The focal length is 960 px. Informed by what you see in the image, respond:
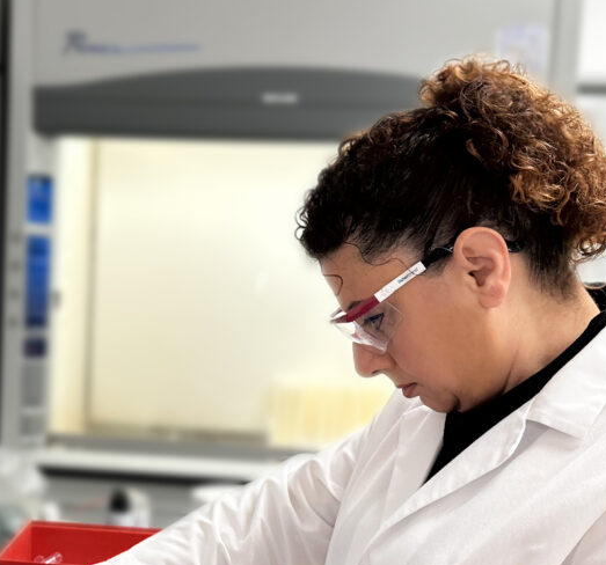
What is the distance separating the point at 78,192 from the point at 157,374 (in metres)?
0.63

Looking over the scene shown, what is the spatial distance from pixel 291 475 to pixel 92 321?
6.59ft

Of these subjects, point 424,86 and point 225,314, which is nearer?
point 424,86

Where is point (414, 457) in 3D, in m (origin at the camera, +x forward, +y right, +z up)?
(0.98, 0.11, -0.18)

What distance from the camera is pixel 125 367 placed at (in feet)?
9.96

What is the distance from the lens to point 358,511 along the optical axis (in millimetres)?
998

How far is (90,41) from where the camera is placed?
2.83 m

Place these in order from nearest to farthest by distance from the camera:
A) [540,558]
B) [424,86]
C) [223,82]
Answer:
1. [540,558]
2. [424,86]
3. [223,82]

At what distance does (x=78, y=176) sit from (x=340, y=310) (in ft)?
7.61

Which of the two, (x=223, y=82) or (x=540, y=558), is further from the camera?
(x=223, y=82)

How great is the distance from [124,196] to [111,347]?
0.48 m

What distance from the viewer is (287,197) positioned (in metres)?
3.07

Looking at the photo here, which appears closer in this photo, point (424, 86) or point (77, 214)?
point (424, 86)

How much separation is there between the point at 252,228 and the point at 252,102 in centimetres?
42

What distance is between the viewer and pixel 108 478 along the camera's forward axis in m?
2.85

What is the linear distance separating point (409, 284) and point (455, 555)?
24 cm

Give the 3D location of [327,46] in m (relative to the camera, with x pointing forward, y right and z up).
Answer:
(2.82, 0.07, 0.67)

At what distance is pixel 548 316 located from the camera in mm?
905

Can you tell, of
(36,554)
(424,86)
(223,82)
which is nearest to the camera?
(424,86)

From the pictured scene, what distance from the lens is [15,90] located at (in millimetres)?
2848

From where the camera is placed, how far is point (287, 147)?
3.05 m

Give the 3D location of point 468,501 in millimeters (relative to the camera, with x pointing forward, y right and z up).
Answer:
(862, 150, -199)

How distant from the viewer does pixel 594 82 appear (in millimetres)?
3329
